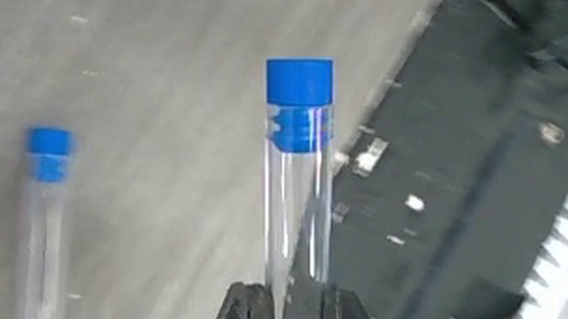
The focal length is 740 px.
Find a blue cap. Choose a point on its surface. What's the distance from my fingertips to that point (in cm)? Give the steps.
Where the fingertips would meet: pixel (297, 299), depth ≈ 14.9 cm
Blue cap: pixel (298, 83), depth ≈ 13.1 cm
Ahead = object depth - fingertip depth = 13.1 - 14.9 = -1.8 cm
Right of the fingertips ≈ 0.1 cm
Down from the fingertips ≈ -4.1 cm
Total distance = √(ahead² + right² + down²) = √((-1.8)² + 0.1² + (-4.1)²) = 4.5 cm
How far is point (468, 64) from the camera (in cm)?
31.1
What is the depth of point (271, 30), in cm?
27.4
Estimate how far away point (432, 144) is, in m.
0.305
